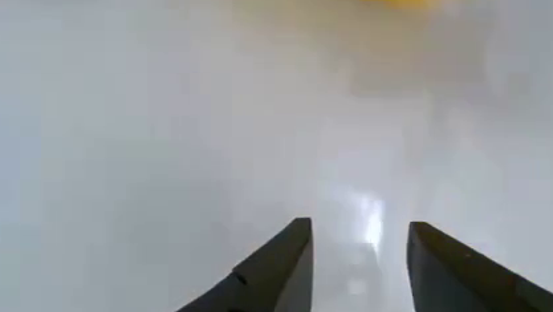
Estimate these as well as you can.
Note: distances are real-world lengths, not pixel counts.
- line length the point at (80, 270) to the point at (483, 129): 237 mm
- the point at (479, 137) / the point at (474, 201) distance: 39 mm
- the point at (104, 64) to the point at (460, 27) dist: 213 mm
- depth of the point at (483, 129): 247 mm
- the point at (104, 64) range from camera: 249 mm
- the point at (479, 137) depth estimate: 245 mm
